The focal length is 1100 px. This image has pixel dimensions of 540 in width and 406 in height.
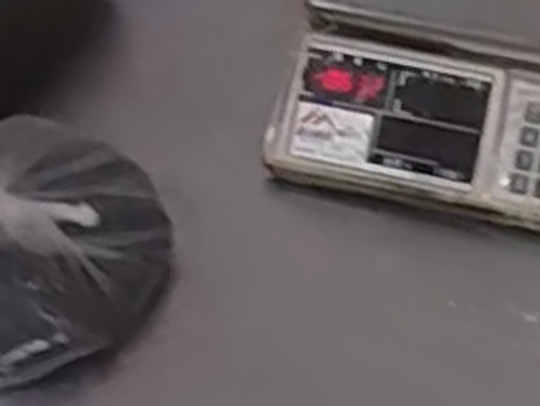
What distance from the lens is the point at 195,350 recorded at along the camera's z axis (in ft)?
2.731

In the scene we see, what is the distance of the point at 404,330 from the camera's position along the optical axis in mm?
829

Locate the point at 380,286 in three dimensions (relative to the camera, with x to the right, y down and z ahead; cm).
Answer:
(8.7, 6.6, 86.2)

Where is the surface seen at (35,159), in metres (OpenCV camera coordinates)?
(-0.170, -0.032, 0.850)

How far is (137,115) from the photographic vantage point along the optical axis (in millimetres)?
1107

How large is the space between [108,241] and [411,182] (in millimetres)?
250

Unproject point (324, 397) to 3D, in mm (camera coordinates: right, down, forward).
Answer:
(40, 140, 790)

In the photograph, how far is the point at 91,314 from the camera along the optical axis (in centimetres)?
82.3

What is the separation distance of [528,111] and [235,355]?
0.307 meters

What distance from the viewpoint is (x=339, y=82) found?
3.049ft

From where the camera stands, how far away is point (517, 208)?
88.7 cm

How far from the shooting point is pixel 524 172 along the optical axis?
886 millimetres

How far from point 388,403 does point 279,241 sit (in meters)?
0.182

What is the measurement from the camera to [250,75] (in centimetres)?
104.2

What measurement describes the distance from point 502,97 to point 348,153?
13.9cm

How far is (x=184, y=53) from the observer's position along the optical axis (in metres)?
1.093

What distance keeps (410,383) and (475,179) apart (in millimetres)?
195

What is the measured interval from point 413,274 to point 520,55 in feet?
0.656
